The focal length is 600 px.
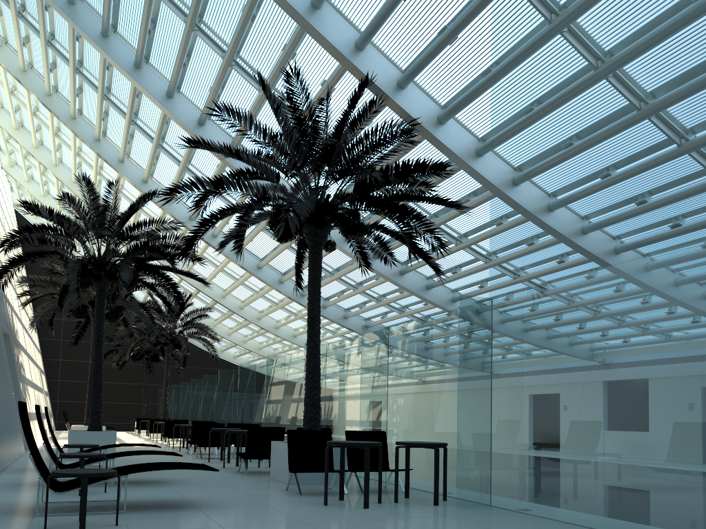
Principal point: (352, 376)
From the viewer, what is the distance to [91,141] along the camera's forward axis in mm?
19906

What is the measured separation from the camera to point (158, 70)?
15010 millimetres

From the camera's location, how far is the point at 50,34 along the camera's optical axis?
55.3 feet

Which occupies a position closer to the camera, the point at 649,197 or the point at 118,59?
the point at 649,197

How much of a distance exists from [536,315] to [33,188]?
1205 inches

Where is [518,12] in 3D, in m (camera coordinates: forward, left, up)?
(33.17, -9.15, 20.08)

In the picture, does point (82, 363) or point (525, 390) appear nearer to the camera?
point (525, 390)

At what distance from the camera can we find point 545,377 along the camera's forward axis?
6.79 meters

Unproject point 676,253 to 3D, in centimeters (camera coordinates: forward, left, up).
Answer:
(537, -289, 110)

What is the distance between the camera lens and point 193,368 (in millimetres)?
39322

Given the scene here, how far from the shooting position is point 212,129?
1544cm

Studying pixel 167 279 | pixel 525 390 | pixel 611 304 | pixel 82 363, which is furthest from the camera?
pixel 82 363

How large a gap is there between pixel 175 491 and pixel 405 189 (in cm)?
685

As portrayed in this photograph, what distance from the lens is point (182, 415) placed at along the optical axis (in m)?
28.1

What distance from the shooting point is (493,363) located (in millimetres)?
7654

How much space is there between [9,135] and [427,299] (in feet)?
62.3

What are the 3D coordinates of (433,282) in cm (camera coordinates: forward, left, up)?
(1752, -234, 275)

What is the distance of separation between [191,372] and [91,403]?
25.6 metres

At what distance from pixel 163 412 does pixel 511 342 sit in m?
22.7

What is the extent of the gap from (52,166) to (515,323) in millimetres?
24168

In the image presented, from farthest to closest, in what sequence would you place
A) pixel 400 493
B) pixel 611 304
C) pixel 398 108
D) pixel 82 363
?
pixel 82 363
pixel 398 108
pixel 400 493
pixel 611 304

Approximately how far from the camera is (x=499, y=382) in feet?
24.7
